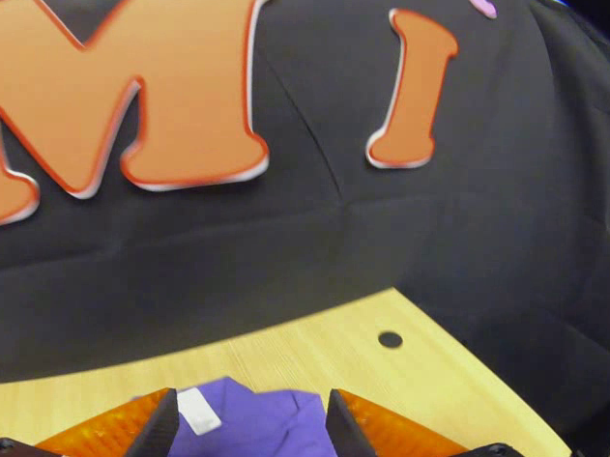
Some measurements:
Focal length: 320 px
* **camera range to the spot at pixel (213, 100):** 268 millimetres
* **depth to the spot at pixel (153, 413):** 93 millimetres
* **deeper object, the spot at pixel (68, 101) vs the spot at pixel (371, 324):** the spot at pixel (371, 324)
